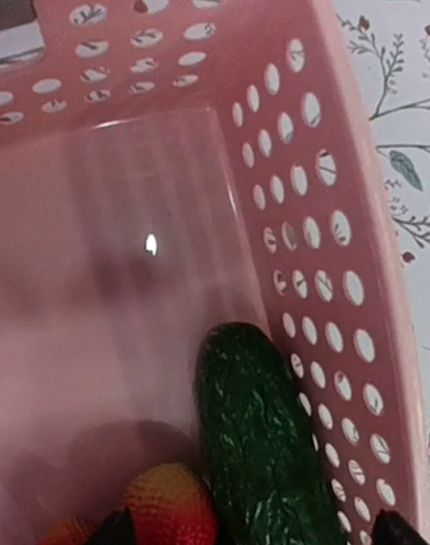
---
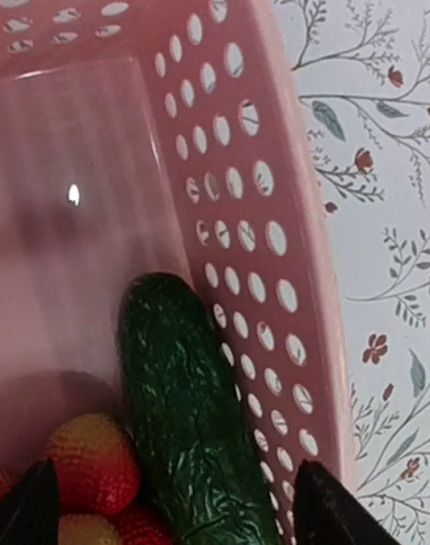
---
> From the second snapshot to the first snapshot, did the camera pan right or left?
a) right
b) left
b
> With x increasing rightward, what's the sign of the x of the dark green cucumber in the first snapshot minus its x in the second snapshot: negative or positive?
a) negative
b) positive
b
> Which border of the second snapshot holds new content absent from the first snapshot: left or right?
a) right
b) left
a
